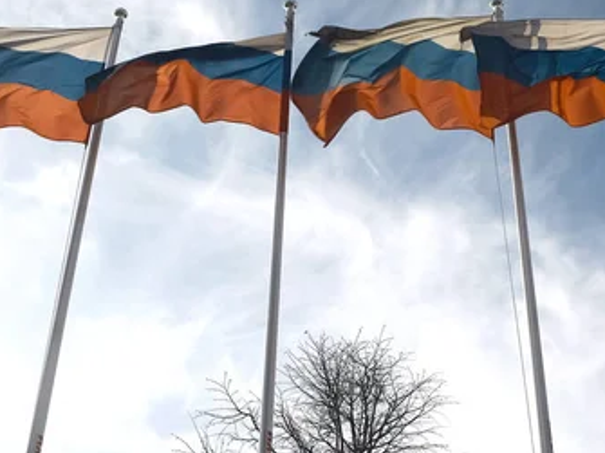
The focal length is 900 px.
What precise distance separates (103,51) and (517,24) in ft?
18.5

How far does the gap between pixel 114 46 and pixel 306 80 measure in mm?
2846

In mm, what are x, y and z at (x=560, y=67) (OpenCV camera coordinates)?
(3317, -2043, 11298)

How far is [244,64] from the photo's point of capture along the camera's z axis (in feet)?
39.2

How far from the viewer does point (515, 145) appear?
11473mm

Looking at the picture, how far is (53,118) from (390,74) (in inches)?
175

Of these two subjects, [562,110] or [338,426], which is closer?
[562,110]

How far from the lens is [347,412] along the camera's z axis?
19.7 metres

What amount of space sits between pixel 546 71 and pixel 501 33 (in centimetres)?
80

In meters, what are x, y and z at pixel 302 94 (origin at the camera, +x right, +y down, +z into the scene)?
(0.00, -1.70, 11.59)

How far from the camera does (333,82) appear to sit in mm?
11615

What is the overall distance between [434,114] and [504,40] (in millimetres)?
1334

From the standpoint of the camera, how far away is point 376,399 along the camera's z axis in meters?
19.9

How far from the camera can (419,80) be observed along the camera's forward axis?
1159 cm

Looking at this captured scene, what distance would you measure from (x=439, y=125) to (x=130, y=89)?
13.2ft

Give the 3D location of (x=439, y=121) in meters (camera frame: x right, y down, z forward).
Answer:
(1.76, -1.34, 11.37)

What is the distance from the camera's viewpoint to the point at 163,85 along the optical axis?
1187cm

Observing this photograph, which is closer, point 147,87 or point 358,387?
point 147,87

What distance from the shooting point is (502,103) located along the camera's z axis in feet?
35.8

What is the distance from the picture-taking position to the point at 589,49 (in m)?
11.4
